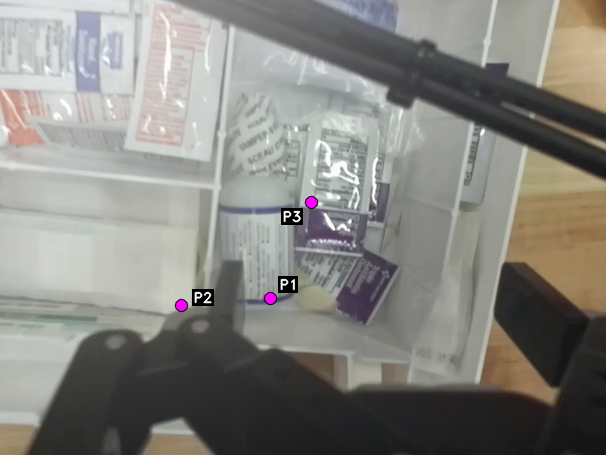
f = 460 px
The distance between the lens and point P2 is eight inches.
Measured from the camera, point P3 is nine inches away.
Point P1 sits eight inches from the camera.
